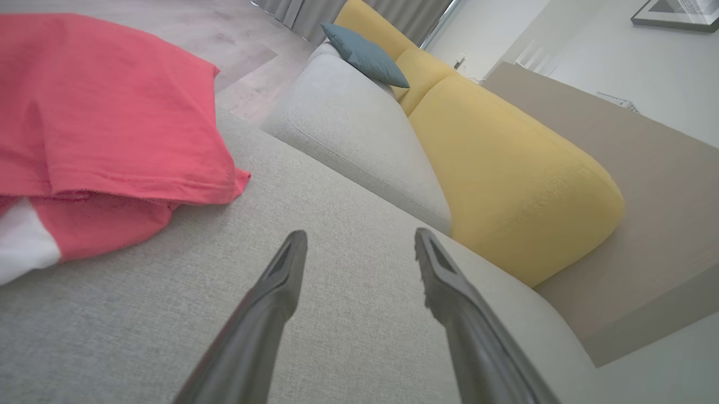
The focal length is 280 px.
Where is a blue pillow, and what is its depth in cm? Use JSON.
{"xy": [364, 53], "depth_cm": 155.2}
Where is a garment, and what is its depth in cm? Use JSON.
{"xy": [112, 111], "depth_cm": 18.8}
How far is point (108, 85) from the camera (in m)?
0.19
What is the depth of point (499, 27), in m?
1.85
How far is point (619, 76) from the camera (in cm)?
121.9
